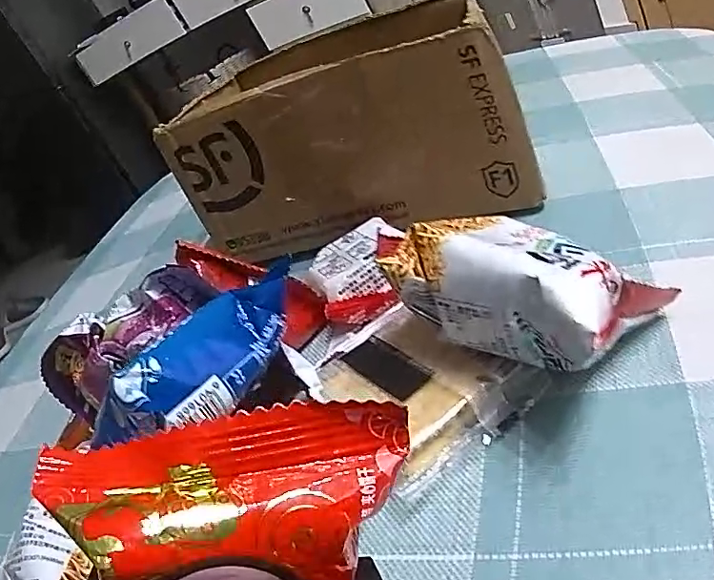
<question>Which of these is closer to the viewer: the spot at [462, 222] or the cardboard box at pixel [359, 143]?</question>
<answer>the spot at [462, 222]</answer>
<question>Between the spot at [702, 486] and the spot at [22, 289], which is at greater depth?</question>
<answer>the spot at [22, 289]</answer>
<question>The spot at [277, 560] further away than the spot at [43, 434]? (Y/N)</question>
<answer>N</answer>
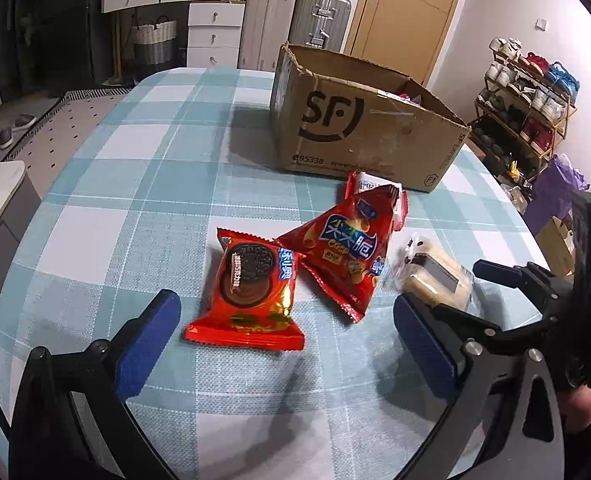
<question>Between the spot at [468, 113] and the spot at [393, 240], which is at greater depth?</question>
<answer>the spot at [468, 113]</answer>
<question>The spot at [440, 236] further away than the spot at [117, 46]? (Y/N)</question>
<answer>N</answer>
